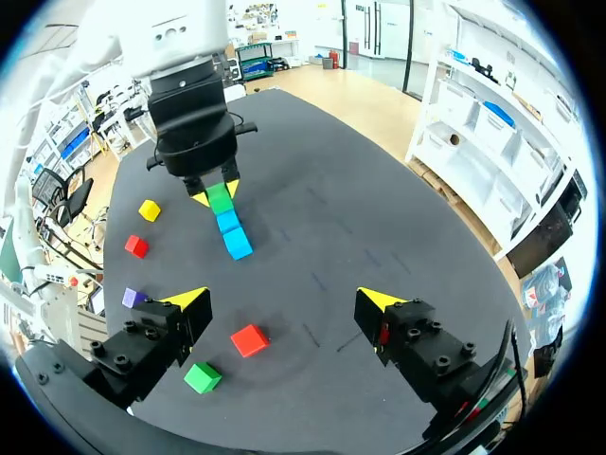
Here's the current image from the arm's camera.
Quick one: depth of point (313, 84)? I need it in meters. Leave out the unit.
2.639
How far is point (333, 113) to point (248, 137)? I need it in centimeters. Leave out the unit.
193.3
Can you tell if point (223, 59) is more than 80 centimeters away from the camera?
yes
